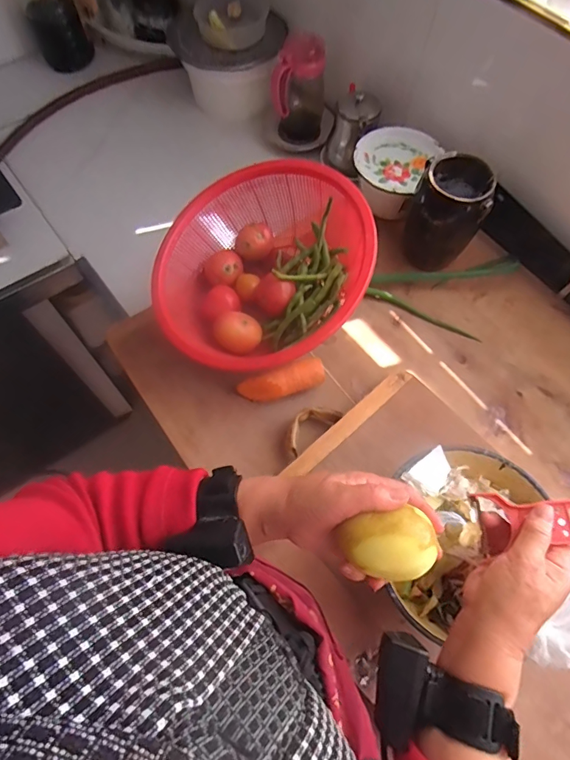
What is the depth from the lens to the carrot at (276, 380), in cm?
63.3
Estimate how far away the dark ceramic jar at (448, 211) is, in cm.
66.2
